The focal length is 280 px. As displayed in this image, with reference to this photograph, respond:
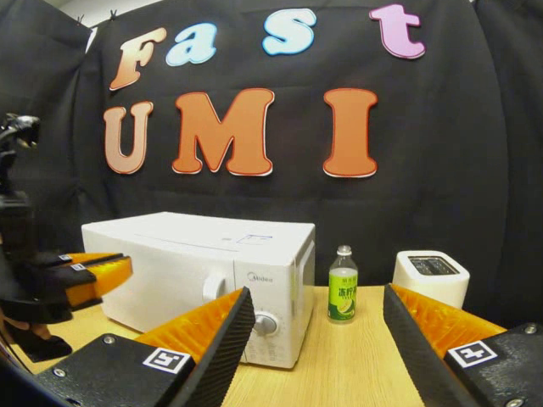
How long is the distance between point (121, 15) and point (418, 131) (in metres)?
1.58

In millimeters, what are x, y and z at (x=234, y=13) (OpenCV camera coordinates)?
(-177, -797, 771)

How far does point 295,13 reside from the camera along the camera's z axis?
71.8 centimetres

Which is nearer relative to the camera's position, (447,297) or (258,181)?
(447,297)

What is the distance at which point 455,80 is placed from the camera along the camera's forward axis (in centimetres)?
61.5

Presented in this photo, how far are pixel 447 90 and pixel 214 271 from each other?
0.83 m

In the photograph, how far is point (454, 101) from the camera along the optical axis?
2.051 feet

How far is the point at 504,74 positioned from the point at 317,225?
0.86 m

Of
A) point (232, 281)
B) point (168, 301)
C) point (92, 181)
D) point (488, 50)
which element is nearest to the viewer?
point (232, 281)

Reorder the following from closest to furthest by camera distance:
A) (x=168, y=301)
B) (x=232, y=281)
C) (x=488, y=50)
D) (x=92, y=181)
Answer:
(x=232, y=281) → (x=168, y=301) → (x=488, y=50) → (x=92, y=181)

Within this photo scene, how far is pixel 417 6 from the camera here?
2.004 ft

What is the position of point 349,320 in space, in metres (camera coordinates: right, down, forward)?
(0.158, 0.298, 0.528)

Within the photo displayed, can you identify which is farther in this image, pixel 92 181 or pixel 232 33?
pixel 92 181

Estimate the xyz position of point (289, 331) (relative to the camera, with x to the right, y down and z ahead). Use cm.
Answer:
(1.8, 20.9, 34.4)

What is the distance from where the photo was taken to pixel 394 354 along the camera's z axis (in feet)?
1.26

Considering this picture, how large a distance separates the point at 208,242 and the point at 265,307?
14.6 cm

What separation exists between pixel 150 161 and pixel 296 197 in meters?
0.54

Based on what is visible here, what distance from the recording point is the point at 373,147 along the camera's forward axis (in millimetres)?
709

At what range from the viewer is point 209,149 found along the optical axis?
2.688ft

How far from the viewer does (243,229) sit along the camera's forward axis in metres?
0.53

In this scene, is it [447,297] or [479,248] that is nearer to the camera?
[447,297]

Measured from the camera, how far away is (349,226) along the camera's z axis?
75.1cm

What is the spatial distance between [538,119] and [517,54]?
27.7 cm
